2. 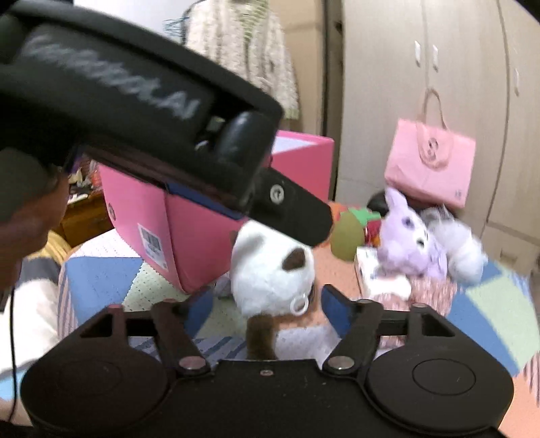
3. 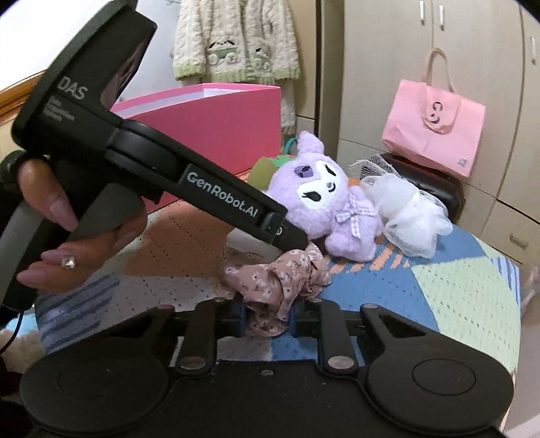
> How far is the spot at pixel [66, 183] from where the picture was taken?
Somewhere near 10 centimeters.
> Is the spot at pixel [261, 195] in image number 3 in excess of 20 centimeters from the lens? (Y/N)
N
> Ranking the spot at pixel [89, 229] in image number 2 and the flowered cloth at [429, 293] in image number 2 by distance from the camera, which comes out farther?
The spot at pixel [89, 229] in image number 2 is deeper.
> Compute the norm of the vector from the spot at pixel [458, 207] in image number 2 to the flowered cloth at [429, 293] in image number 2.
Approximately 71 centimeters.
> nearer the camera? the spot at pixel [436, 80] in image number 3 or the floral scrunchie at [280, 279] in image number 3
The floral scrunchie at [280, 279] in image number 3 is nearer.
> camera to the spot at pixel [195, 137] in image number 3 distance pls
Looks like 25 centimeters.
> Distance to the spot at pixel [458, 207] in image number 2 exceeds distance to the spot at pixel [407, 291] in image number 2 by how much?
Estimated 48 centimeters.
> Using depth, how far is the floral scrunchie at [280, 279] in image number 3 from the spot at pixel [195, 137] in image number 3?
The distance is about 20 centimeters.
